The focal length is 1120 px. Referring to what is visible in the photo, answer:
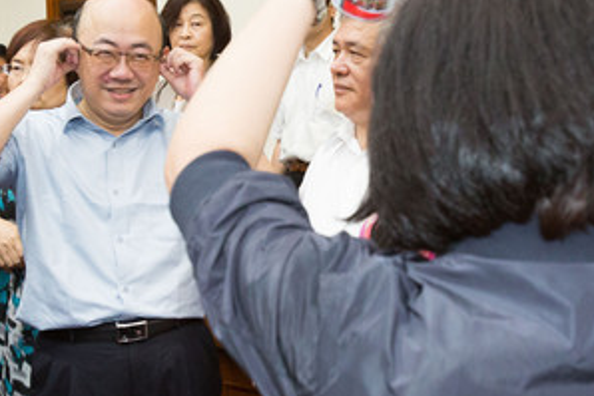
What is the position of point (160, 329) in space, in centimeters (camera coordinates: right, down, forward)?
(-26, 25, 218)

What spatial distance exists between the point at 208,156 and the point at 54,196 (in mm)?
1358

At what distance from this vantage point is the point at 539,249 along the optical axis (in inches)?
34.3

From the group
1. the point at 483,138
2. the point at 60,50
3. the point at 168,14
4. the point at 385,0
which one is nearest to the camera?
the point at 483,138

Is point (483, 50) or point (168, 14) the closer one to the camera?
point (483, 50)

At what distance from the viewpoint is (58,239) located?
2188 mm

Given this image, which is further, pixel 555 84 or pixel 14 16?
pixel 14 16

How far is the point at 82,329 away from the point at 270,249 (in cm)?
137

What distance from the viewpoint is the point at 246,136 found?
3.05 feet

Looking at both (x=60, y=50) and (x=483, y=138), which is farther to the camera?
(x=60, y=50)

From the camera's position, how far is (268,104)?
3.06ft

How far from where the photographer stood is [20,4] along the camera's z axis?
578 centimetres

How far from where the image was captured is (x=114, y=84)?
2244 millimetres

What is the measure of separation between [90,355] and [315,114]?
4.08 feet

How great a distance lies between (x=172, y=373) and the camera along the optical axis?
2157 millimetres

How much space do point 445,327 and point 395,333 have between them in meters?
0.04

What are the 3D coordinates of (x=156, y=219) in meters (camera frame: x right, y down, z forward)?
(-0.28, 0.04, 2.23)

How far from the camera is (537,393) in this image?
842mm

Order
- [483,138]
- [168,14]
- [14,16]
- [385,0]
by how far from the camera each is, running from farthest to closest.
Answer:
[14,16] → [168,14] → [385,0] → [483,138]

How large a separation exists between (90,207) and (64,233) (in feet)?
0.23

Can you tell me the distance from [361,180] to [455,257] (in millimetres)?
1103

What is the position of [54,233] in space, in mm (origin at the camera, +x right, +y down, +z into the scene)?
(-470, 69, 2192)

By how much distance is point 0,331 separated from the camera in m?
2.52
